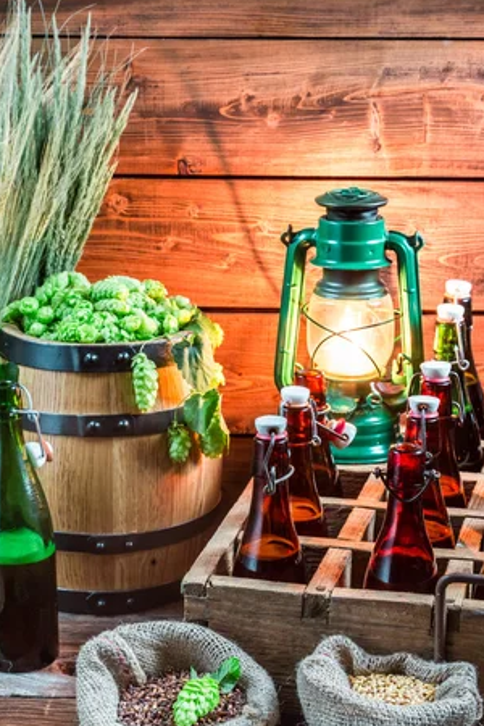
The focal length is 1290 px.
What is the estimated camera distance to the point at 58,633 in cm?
155

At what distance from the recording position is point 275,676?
1.34 meters

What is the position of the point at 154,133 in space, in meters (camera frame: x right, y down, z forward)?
(-0.13, -0.33, 1.88)

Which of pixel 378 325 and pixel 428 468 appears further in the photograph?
pixel 378 325

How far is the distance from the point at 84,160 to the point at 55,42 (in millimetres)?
165

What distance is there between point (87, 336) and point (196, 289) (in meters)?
0.44

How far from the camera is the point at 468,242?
190 centimetres

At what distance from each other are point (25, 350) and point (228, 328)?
466mm

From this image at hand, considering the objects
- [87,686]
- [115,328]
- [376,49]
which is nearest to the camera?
[87,686]

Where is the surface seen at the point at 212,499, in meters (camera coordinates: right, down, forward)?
(-0.04, 0.18, 1.68)

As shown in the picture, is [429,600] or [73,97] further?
[73,97]

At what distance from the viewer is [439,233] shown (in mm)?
1899

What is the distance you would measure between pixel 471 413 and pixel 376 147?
431 millimetres

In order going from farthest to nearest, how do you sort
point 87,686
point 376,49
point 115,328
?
1. point 376,49
2. point 115,328
3. point 87,686

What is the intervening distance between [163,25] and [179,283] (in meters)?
0.37

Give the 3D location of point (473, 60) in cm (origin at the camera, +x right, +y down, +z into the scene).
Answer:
(33, -43, 183)

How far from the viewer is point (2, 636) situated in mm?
1473

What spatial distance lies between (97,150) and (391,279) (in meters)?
0.49

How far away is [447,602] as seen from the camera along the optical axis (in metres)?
1.27

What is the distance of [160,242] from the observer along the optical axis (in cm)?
192

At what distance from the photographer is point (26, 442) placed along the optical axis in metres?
1.51

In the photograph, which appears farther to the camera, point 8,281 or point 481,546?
point 8,281

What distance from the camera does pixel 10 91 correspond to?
5.55 ft
